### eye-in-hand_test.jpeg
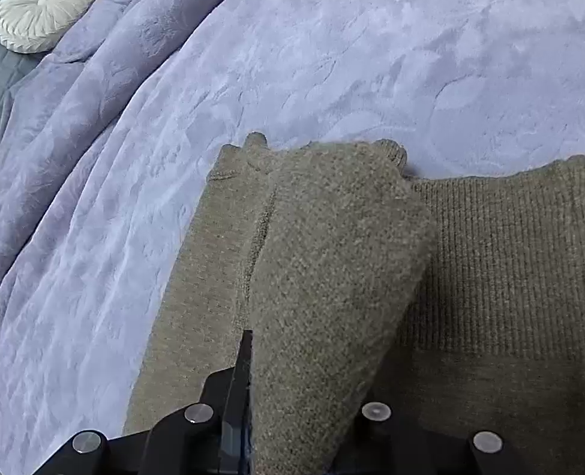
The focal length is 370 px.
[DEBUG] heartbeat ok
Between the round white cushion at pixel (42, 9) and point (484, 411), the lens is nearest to point (484, 411).
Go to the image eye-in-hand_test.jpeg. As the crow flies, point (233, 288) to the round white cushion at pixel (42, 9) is 127 centimetres.
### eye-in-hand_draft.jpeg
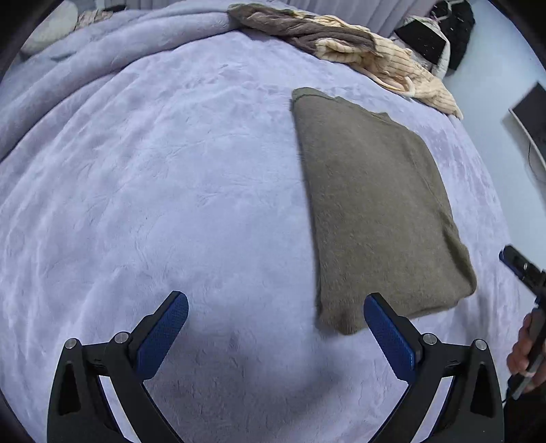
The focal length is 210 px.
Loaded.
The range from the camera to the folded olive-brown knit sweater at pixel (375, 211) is 19 centimetres.
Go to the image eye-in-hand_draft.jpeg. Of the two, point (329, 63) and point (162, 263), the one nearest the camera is point (162, 263).
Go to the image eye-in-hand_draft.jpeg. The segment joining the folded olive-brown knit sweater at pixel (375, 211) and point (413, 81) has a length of 53 centimetres.
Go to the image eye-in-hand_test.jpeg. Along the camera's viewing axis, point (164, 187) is 30 centimetres out.
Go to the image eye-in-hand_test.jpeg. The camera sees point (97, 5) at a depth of 84 centimetres.
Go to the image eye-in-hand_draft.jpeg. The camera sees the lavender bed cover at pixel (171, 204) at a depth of 16 centimetres.
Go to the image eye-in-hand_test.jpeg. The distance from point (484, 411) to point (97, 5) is 125 centimetres.
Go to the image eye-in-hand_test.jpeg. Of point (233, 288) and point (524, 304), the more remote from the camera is point (233, 288).
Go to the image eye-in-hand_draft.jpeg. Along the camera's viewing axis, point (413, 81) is 38 centimetres out.
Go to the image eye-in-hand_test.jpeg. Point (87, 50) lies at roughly 77 centimetres from the camera.
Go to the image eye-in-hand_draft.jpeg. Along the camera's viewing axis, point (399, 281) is 17 centimetres out.
